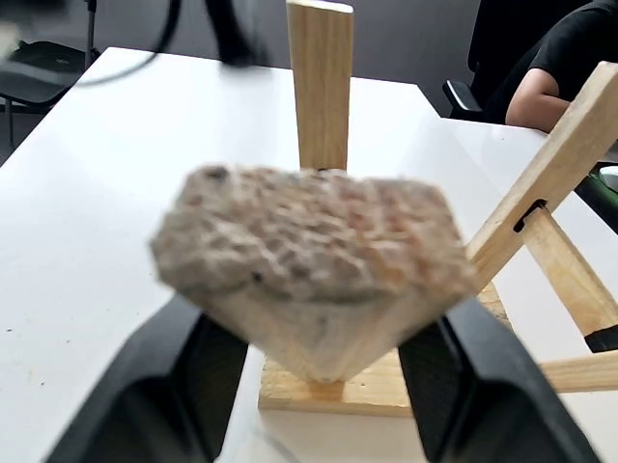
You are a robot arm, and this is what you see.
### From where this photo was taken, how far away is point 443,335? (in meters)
0.06 meters

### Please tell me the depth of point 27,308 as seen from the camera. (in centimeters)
24 centimeters

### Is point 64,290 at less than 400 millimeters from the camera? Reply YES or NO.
YES

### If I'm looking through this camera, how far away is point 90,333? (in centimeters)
23 centimeters

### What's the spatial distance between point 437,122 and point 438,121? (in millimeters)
3 millimeters

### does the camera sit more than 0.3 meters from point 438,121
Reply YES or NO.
YES

